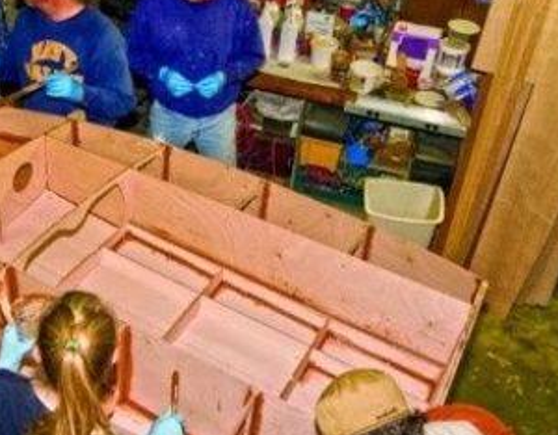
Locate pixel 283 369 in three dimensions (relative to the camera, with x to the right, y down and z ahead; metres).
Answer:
(0.01, 0.67, 3.31)

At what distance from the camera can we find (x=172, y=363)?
301 cm

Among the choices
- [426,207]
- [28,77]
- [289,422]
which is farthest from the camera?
[426,207]

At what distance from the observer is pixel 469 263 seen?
529cm

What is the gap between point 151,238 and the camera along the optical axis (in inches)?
150

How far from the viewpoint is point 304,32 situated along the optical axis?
591 centimetres

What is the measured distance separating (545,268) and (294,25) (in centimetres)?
252

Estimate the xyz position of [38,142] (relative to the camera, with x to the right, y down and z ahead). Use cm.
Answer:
(-133, -42, 393)

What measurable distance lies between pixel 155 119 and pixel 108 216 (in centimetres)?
123

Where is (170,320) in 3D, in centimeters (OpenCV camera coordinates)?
(-51, 48, 341)

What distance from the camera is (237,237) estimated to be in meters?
3.71

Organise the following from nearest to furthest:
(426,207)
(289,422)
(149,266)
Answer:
(289,422)
(149,266)
(426,207)

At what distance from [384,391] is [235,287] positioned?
1691mm

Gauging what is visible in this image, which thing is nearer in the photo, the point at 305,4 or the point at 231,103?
the point at 231,103

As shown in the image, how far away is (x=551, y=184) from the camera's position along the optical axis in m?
4.84

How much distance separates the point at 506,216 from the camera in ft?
16.6

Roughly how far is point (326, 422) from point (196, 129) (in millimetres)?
3115

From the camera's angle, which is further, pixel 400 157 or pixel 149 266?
pixel 400 157

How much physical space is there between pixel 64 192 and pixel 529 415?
10.1ft

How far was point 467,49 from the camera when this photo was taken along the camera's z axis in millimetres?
5605

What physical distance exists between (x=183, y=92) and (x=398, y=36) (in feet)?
6.36

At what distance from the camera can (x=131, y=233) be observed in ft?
12.6
